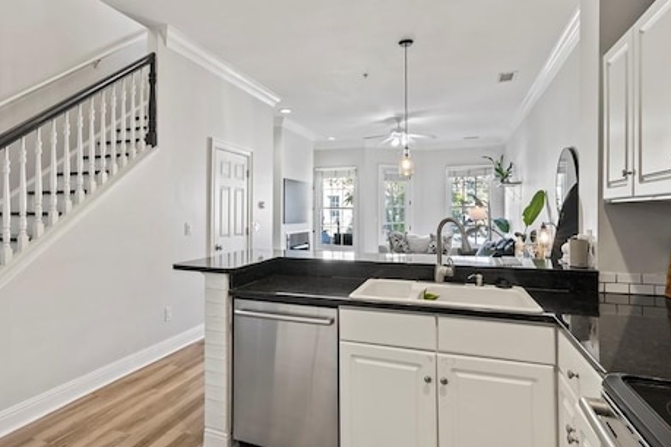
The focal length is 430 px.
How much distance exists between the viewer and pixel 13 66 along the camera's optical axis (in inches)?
126

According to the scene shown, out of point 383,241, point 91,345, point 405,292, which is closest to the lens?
point 405,292

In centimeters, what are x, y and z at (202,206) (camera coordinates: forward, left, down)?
(431, 139, -17)

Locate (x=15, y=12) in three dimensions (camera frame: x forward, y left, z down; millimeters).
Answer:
(3235, 2604, -1719)

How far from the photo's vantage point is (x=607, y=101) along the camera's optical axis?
2.17 metres

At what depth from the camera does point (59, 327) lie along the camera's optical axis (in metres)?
2.73

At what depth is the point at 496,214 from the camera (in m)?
9.35

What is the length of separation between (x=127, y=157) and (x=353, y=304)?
2506 mm

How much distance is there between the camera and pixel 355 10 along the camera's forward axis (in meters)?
3.39

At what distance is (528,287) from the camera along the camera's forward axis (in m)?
2.35

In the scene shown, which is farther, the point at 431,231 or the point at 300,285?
the point at 431,231

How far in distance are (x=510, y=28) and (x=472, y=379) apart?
3.16 m

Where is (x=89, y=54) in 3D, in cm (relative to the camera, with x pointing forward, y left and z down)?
(393, 238, -164)

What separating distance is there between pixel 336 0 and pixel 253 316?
2.41 meters

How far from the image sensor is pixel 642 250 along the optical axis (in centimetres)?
221

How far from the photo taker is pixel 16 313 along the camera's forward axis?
2.43m

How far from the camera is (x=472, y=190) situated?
9561mm

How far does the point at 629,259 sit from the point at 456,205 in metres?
7.48

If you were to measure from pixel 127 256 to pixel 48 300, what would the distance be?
2.47 feet

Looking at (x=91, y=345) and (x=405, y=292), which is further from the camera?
(x=91, y=345)

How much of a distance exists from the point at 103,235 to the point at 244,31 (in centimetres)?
212

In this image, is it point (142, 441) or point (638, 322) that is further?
point (142, 441)

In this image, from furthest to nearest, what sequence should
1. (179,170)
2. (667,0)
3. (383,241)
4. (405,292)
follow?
(383,241) → (179,170) → (405,292) → (667,0)
